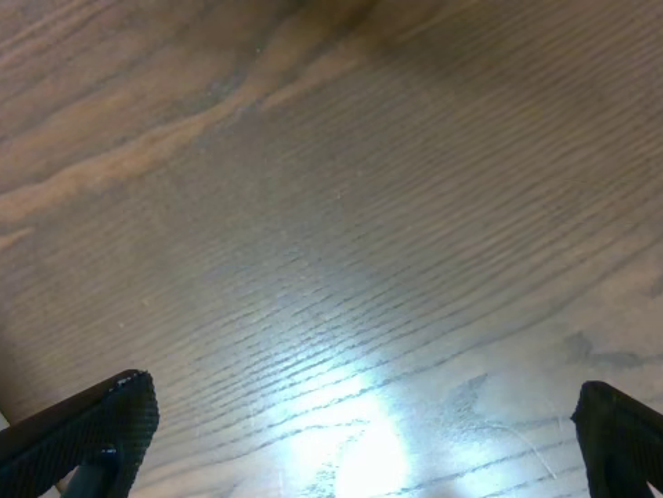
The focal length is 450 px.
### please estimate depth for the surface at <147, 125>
0.237 m

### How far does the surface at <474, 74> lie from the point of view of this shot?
0.218 m

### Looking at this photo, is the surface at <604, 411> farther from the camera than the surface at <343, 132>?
no

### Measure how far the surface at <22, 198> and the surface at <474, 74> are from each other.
0.246 m

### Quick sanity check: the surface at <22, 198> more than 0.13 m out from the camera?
yes

